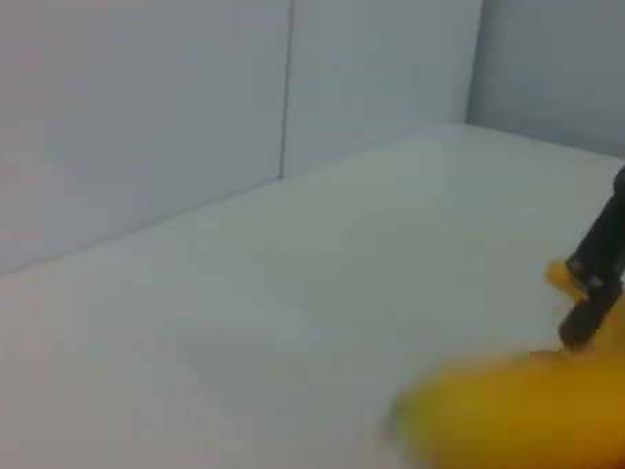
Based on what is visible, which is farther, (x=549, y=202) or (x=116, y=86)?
(x=549, y=202)

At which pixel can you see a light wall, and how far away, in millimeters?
(143, 53), 571 millimeters

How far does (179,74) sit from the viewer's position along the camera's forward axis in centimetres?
60.5

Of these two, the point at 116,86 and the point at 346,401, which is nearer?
the point at 346,401

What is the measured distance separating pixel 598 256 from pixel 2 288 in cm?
34.9

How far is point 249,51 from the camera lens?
2.176 ft

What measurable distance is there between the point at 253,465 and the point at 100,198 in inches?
10.62

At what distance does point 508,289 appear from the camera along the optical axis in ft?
1.888

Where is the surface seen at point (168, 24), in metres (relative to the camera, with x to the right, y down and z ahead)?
(-0.100, -0.146, 0.582)

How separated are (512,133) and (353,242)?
0.433 metres

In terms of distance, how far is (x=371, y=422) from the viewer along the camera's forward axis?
415 mm

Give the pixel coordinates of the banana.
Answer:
[544, 411]

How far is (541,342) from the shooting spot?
1.673 feet

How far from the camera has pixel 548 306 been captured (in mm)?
557

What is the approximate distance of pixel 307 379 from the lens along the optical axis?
1.467 ft

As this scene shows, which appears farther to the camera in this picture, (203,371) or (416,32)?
(416,32)

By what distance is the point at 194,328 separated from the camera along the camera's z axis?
489mm

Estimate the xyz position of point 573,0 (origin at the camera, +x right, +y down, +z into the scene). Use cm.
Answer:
(28.7, -25.8, 93.6)

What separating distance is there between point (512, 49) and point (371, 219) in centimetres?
41.2
